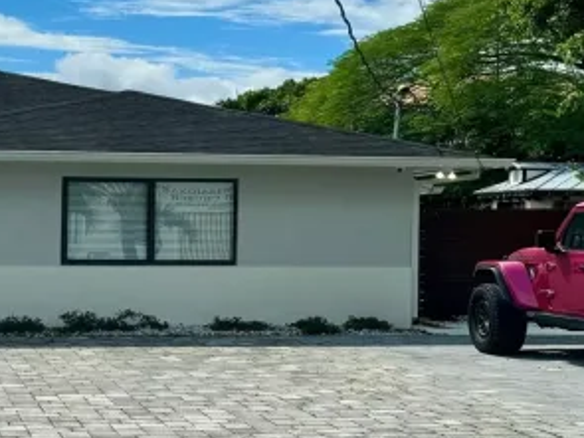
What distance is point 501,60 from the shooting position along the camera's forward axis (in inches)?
1555

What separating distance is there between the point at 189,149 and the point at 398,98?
24973mm

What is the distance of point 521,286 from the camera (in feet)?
49.2

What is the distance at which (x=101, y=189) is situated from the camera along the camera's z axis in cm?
1755

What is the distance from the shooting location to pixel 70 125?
705 inches

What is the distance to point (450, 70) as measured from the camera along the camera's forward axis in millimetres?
40274

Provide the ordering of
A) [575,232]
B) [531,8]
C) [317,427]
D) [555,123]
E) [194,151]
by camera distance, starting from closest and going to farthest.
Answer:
[317,427] < [575,232] < [194,151] < [531,8] < [555,123]

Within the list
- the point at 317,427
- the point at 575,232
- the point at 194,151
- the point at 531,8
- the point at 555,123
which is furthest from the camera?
the point at 555,123

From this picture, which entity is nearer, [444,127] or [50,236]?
[50,236]

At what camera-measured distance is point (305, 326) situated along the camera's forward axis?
709 inches

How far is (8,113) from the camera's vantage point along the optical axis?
18.5 m

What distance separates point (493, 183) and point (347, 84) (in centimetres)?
810

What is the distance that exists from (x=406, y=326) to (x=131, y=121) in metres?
4.90

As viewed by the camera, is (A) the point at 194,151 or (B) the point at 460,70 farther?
(B) the point at 460,70

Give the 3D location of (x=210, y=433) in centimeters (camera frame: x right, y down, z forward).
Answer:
(-60, 158, 957)

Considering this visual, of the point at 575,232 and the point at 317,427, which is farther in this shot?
the point at 575,232

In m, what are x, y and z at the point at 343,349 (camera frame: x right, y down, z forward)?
(0.62, 1.59, 15.95)

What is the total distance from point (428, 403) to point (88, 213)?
24.5 ft

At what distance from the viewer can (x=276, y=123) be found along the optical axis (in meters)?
19.5

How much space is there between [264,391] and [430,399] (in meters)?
1.51

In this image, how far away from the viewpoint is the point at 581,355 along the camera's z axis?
15.6m

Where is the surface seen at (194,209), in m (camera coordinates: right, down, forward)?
(-1.35, -0.14, 17.98)

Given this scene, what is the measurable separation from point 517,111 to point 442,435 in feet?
99.1
